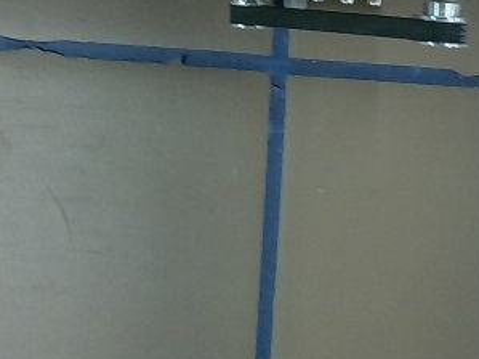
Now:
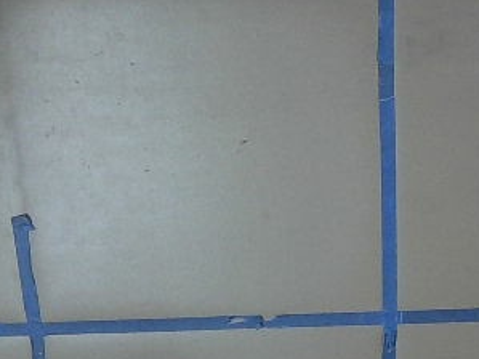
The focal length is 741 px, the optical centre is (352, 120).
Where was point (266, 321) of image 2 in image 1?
out of view
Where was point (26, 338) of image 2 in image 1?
out of view
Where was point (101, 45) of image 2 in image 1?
out of view
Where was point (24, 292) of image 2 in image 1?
out of view
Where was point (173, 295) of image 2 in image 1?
out of view
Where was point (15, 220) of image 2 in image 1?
out of view
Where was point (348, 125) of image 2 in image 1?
out of view
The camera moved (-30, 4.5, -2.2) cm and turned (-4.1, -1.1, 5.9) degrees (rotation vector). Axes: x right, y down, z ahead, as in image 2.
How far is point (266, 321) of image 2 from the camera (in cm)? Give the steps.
Same point in image 1: out of view, so can't triangulate
Depth ≈ 52.0 cm
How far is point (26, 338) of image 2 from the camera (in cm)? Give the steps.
Same point in image 1: out of view, so can't triangulate
Depth ≈ 52.2 cm
